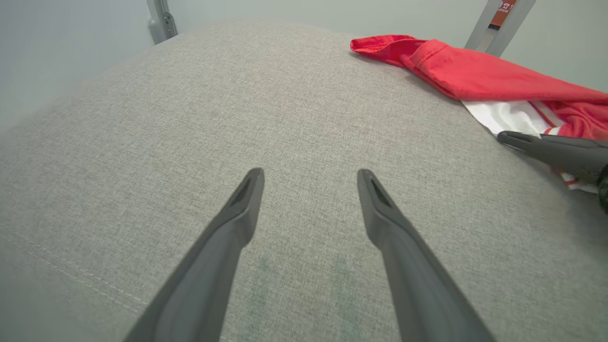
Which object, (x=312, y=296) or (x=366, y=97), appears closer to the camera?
(x=312, y=296)

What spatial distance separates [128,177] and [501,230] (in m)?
0.281

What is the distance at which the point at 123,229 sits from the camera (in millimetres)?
155

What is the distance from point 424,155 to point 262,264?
15.8cm

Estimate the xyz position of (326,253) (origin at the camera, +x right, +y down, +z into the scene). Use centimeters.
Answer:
(1.4, 5.9, 15.0)

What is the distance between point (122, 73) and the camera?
0.866 feet

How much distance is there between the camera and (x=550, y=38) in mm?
539

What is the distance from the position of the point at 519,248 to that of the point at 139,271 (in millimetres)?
254

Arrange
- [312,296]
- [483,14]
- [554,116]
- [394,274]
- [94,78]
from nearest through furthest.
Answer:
1. [394,274]
2. [312,296]
3. [554,116]
4. [94,78]
5. [483,14]

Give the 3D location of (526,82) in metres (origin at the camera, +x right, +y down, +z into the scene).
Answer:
(0.237, -0.086, 0.237)

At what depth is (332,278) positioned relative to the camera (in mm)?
143

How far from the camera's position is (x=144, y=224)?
0.157 meters

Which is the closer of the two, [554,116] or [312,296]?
[312,296]

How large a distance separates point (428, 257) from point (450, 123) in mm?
210

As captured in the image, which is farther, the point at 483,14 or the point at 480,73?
the point at 483,14

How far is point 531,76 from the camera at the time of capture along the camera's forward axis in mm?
239

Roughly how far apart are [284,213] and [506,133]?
0.216 metres

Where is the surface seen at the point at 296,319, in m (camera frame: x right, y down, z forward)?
(-0.005, 0.091, 0.132)

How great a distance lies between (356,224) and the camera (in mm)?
160

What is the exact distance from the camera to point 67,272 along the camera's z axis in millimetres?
146

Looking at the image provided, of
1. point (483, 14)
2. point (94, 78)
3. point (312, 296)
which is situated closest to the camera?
point (312, 296)

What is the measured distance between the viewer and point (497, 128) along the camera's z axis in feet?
0.742

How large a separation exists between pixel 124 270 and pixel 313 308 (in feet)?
0.403
